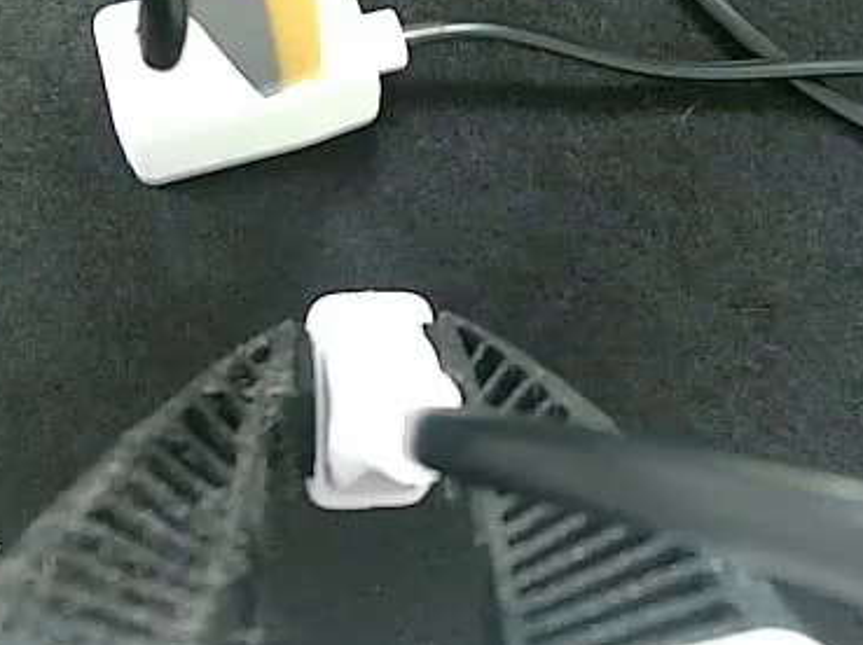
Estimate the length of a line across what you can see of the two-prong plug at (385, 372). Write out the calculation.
Physical size ~ 2.8 cm
Edges: (385, 290), (385, 508)
Apparent size = 508 - 290 = 218 px
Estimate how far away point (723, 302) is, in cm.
20.7
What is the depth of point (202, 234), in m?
0.200
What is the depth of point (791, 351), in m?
0.205
